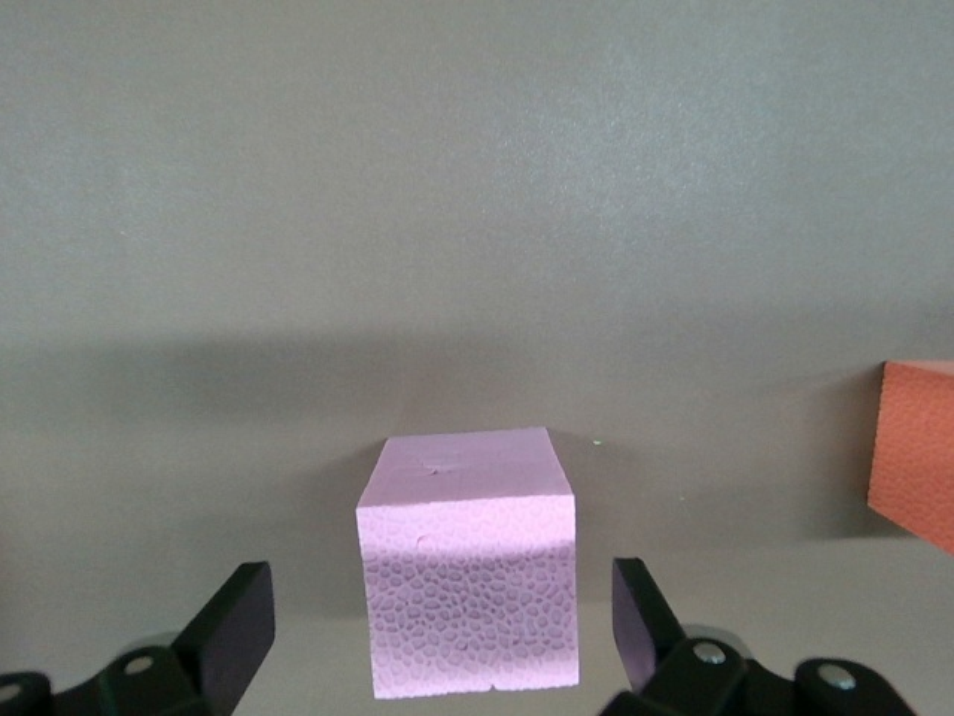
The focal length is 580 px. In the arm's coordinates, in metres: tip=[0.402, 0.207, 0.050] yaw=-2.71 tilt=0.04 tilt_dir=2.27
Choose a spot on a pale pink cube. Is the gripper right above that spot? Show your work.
Pale pink cube: at (470, 560)
Going straight down, the gripper lands at: (442, 570)
Gap right in the image ≈ 0.008 m
Gap up in the image ≈ 0.005 m
Image right, in the arm's axes = (cos(yaw), sin(yaw)) = (cos(-2.71), sin(-2.71)) = (-0.908, -0.418)
Image up, in the arm's axes = (-sin(yaw), cos(yaw)) = (0.418, -0.908)
Move = gap right × image right + gap up × image up = 0.008 × (-0.908, -0.418) + 0.005 × (0.418, -0.908) = (-0.005, -0.008) m
Goal = tip + move = (0.402, 0.207) + (-0.005, -0.008) = (0.397, 0.199) m
Distance to move = √((-0.005)² + (-0.008)²) = 0.009 m
Lined up (within 0.02 m)? 0.009 < 0.02, so yes
